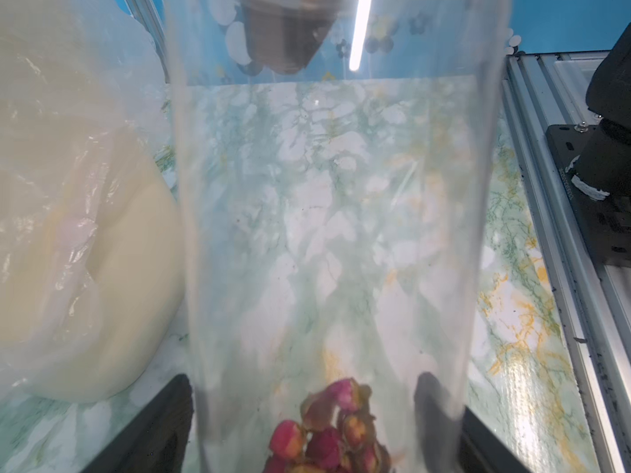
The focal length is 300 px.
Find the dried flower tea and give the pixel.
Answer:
(323, 451)

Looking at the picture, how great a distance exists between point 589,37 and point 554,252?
46.8 cm

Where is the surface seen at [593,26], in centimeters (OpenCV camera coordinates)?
(47.1, -33.5, 51.7)

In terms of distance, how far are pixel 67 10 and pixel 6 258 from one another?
11.4 cm

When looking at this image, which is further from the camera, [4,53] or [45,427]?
[45,427]

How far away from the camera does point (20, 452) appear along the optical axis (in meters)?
0.243

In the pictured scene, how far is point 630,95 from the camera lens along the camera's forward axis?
10.59 inches

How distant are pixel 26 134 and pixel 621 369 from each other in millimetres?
397

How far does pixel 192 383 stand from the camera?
0.266 m

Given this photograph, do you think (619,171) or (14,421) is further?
(619,171)

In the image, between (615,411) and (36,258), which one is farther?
(615,411)

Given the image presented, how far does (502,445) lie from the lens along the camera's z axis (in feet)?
0.230

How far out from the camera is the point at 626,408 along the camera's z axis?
0.231 m

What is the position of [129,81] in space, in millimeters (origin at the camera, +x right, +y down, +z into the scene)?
(-108, -85, 164)

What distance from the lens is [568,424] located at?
22.8 centimetres

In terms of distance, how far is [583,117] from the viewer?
428 mm

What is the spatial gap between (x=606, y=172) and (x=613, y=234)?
0.061 metres

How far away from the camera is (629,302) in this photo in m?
0.275
